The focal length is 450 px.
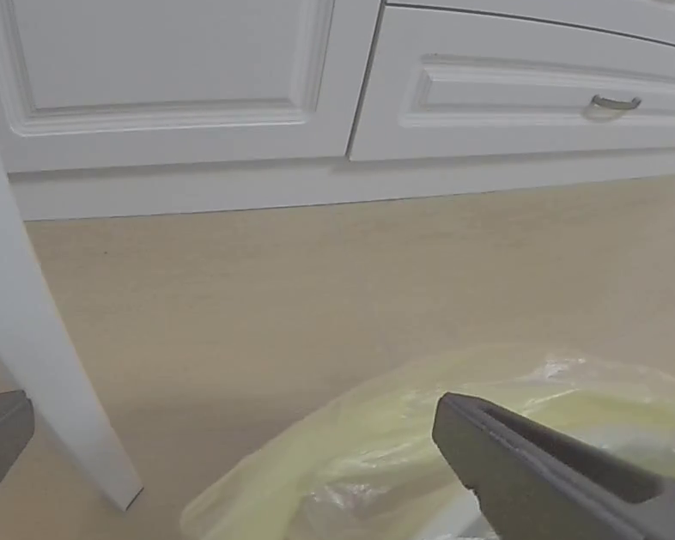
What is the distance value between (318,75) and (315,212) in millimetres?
191

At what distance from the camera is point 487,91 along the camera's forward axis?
0.481m

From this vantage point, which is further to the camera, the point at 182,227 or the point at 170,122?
the point at 182,227

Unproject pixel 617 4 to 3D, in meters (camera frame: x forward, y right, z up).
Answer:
(0.438, 0.349, 0.288)

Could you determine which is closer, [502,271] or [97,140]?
[97,140]

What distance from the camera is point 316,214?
1.816ft

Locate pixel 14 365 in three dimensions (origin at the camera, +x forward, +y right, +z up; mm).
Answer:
(116, -98, -34)

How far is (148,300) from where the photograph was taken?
42.4 centimetres

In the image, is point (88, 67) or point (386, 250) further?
point (386, 250)

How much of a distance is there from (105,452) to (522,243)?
1.812 feet

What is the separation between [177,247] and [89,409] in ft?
1.057

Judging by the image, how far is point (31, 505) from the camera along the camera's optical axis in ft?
0.913

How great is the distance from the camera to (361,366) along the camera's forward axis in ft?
1.433

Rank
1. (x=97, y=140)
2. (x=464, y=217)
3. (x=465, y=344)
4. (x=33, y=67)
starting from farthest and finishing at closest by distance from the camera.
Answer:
(x=464, y=217) > (x=465, y=344) > (x=97, y=140) > (x=33, y=67)

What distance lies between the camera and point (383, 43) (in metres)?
0.394

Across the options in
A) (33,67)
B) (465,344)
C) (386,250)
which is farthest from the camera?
(386,250)

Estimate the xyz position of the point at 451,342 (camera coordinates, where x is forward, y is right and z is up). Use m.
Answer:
(0.478, 0.120, -0.076)

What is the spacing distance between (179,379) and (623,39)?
642 millimetres

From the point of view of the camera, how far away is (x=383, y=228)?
564 mm

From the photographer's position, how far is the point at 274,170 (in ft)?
1.605

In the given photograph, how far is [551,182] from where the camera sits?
2.246 ft

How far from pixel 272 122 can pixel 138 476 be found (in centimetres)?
34.9

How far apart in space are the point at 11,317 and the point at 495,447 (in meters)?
0.122
